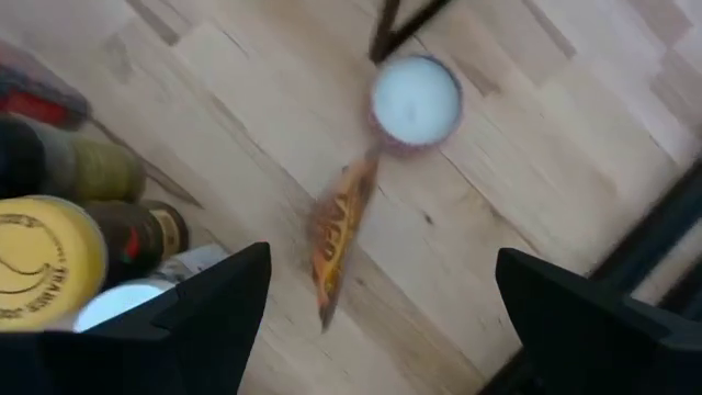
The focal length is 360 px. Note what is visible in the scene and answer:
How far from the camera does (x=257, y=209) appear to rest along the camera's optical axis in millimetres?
241

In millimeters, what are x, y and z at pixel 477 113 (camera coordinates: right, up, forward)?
(90, 62, 257)

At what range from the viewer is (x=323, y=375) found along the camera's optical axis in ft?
0.80

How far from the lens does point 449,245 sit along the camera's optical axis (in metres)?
0.25

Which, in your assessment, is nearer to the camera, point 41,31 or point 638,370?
point 638,370

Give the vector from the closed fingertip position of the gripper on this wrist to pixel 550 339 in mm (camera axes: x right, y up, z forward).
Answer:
(36, -14, -27)

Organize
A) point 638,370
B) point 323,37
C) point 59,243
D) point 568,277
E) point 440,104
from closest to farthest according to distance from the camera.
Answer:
point 638,370 < point 568,277 < point 59,243 < point 440,104 < point 323,37

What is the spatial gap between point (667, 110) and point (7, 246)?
402mm

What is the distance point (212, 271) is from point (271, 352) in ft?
0.59

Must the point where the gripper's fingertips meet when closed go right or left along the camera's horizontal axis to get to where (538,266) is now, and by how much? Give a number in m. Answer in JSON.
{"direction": "right", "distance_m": 0.037}

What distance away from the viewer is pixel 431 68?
220 mm

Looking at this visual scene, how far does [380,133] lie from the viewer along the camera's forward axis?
0.22 meters

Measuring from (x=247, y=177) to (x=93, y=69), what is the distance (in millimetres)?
123

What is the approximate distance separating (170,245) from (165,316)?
0.16 metres

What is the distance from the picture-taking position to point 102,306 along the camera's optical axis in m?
0.13

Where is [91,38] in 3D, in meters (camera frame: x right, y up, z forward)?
(-0.174, 0.107, 0.234)

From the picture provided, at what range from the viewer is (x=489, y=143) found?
10.12 inches

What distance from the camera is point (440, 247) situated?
0.827 ft

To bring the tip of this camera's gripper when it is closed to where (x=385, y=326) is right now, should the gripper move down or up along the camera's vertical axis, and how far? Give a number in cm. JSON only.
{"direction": "down", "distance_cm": 7.0}

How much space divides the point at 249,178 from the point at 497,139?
178 mm

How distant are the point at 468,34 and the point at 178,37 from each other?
20.4 centimetres

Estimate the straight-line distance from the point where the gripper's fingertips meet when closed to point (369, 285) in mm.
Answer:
143

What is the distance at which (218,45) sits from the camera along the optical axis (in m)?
0.24

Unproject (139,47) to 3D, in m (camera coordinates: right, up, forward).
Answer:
(-0.143, 0.102, 0.236)

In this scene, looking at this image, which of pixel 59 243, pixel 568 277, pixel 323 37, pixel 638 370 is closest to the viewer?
pixel 638 370

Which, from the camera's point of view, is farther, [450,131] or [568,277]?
[450,131]

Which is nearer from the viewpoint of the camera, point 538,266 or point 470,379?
point 538,266
